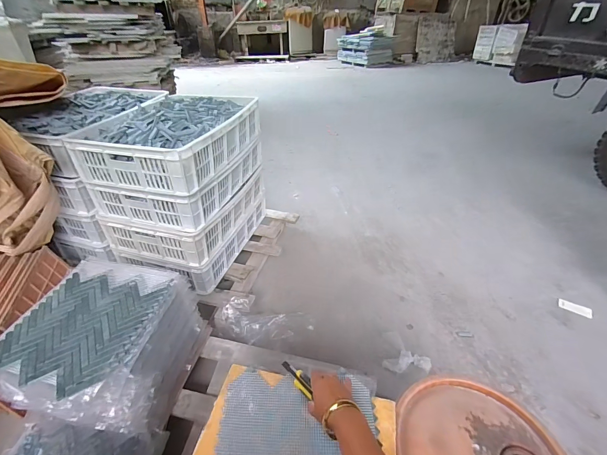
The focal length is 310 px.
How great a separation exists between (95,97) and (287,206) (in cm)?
108.4

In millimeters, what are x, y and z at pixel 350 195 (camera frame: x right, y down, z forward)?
(291, -207, 1967)

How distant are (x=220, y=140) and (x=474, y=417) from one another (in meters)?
0.96

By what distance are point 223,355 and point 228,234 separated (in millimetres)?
458

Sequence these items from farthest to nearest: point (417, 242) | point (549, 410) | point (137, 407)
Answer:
point (417, 242), point (549, 410), point (137, 407)

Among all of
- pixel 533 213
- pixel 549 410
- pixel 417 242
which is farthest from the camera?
pixel 533 213

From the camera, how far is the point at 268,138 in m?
2.84

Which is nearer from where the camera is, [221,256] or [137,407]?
[137,407]

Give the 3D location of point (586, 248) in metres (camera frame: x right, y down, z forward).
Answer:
(1.316, 0.097, 1.518)

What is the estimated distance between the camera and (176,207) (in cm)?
96.9

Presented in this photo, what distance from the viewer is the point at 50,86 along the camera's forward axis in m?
0.94

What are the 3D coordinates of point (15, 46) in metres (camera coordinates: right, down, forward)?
(-1.063, -0.669, 1.085)

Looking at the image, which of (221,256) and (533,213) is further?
(533,213)

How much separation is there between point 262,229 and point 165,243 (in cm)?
56.7

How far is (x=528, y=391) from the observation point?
0.98 metres

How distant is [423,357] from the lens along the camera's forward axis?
41.89 inches

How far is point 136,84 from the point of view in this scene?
2.24 metres

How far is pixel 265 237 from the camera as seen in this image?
5.011 ft

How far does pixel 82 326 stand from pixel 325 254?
1022 mm

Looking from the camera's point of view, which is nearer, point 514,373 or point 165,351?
point 165,351

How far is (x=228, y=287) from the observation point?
1279mm

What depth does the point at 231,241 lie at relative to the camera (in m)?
1.30

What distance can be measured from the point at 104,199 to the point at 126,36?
5.408 feet
